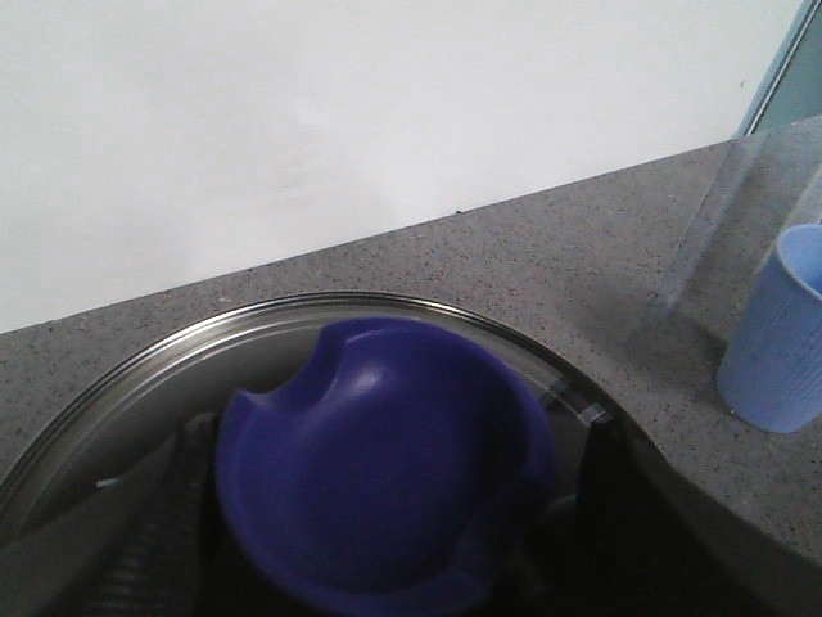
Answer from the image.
Prompt: Quick sanity check: is the light blue ribbed cup at (x=768, y=378) closer than 56 centimeters to the end effector tips? Return a boolean.
Response: True

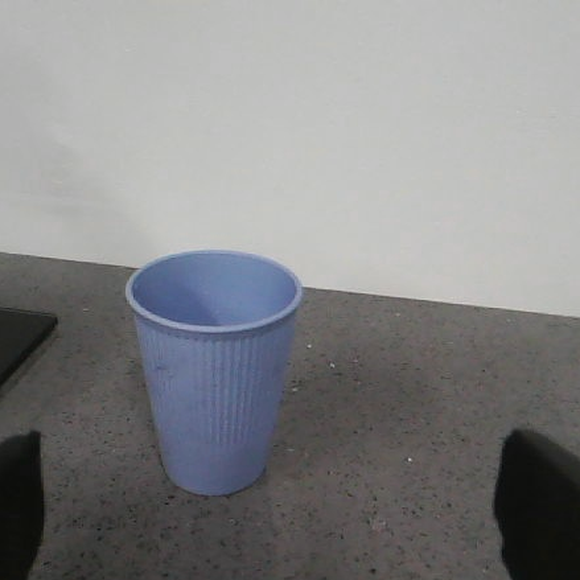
Prompt: Quick sanity check: is the light blue ribbed cup at (x=216, y=311) closer than 60 centimeters to the end effector tips? Return a boolean.
Response: True

